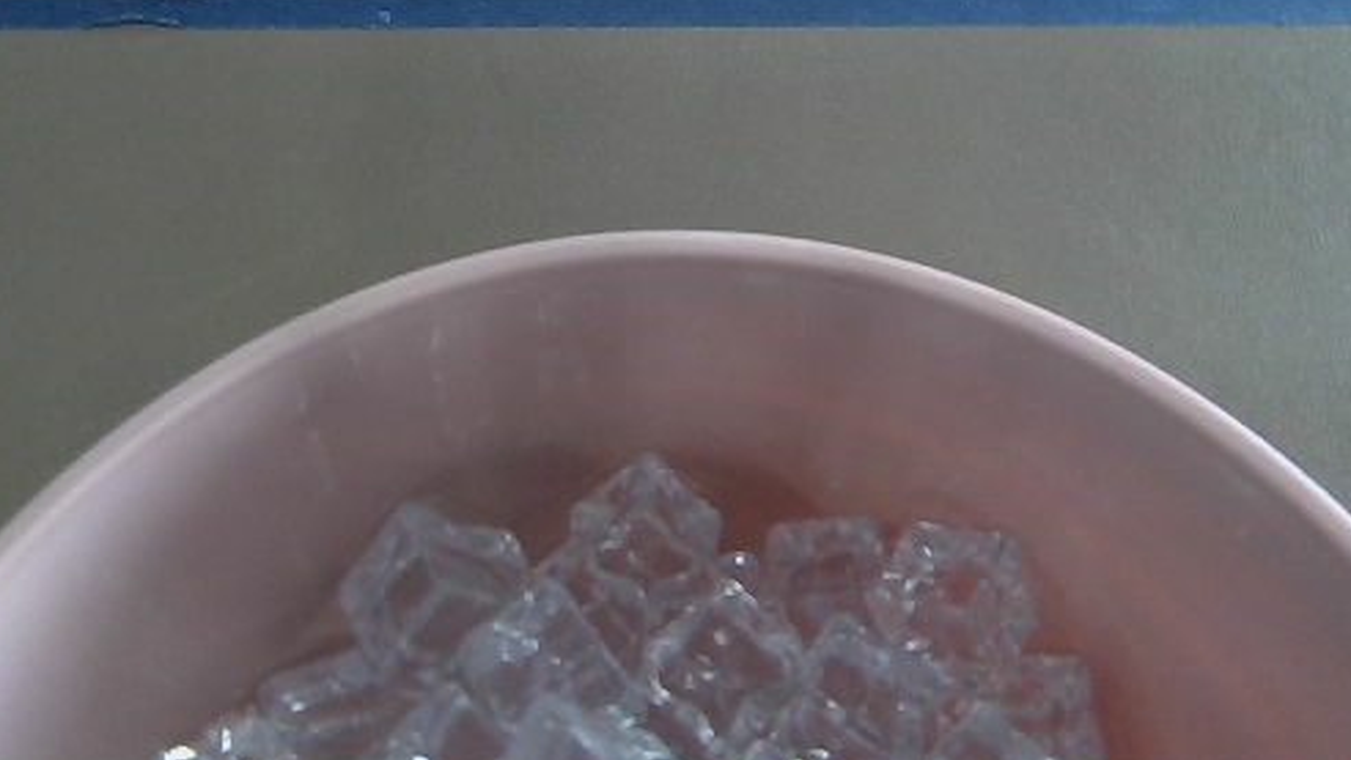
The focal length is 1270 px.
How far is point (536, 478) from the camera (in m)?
0.20
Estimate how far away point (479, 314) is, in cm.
16.5
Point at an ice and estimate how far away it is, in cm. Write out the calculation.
Position in the image: (435, 577)
Opposite edges: (363, 647), (479, 527)
Size in pixels = √((479 - 363)² + (647 - 527)²) = 167 px
Physical size ≈ 2.5 cm
Depth = focal length × physical size / size in pixels = 1270 × 2.5 / 167 = 19.0 cm
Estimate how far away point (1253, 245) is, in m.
0.26
